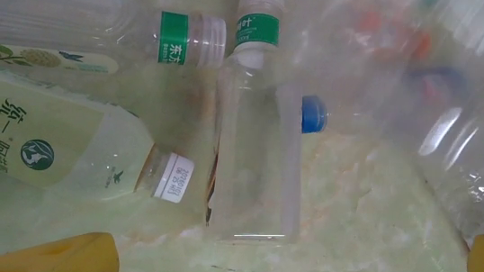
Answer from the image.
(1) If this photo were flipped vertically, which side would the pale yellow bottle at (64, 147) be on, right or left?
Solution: Left
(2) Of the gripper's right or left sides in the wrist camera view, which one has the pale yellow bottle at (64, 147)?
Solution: Left
